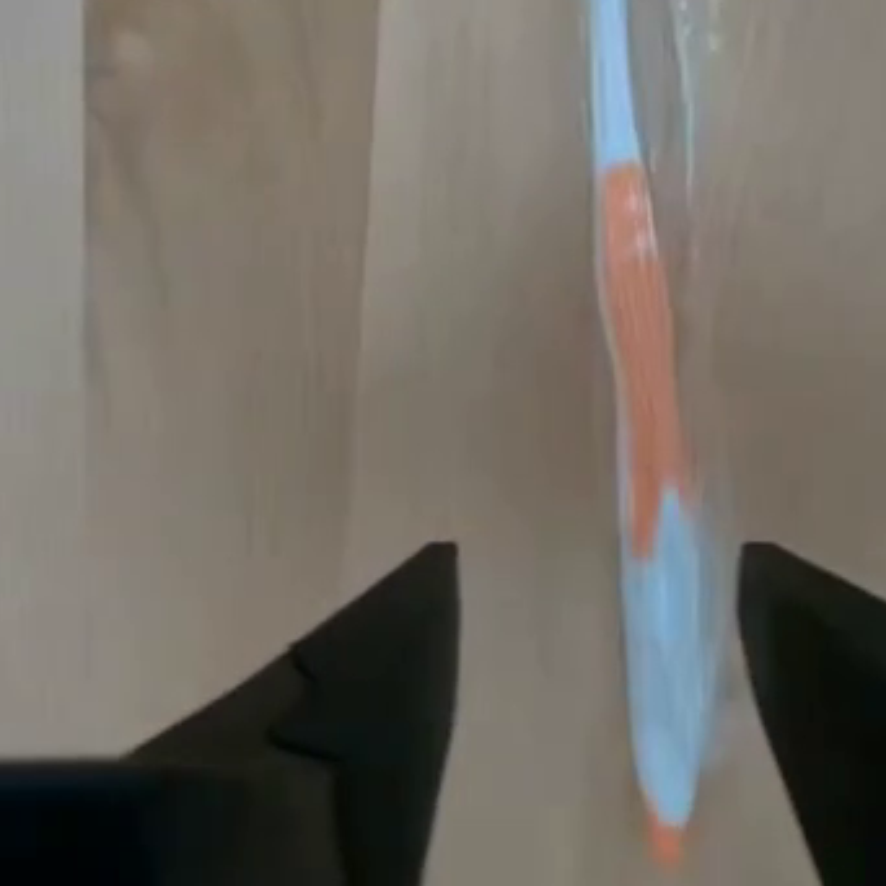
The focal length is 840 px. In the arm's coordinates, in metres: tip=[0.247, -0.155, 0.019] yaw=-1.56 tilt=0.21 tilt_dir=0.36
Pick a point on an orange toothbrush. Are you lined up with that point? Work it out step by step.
Orange toothbrush: pixel (643, 537)
Where the gripper would land: (606, 516)
Error right in the image ≈ 0.006 m
Error up in the image ≈ -0.004 m
Image right, in the arm's axes = (cos(yaw), sin(yaw)) = (cos(-1.56), sin(-1.56)) = (0.011, -1.000)
Image up, in the arm's axes = (-sin(yaw), cos(yaw)) = (1.000, 0.011)
Move = error right × image right + error up × image up = 0.006 × (0.011, -1.000) + (-0.004) × (1.000, 0.011) = (-0.004, -0.006) m
New position = tip + move = (0.247, -0.155) + (-0.004, -0.006) = (0.243, -0.161) m
Distance to move = √((-0.004)² + (-0.006)²) = 0.007 m
Lined up (within 0.02 m)? 0.007 < 0.02, so yes
